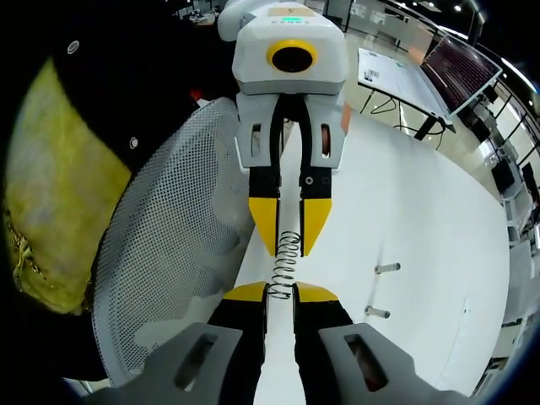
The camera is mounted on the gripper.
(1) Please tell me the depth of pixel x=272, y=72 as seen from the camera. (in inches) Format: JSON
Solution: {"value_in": 3.6}
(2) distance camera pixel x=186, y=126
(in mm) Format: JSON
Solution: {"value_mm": 173}
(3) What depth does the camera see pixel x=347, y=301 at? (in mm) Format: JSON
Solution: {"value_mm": 242}
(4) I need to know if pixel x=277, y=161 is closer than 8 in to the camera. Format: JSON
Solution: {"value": true}
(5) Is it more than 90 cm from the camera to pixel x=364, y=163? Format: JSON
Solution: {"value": false}
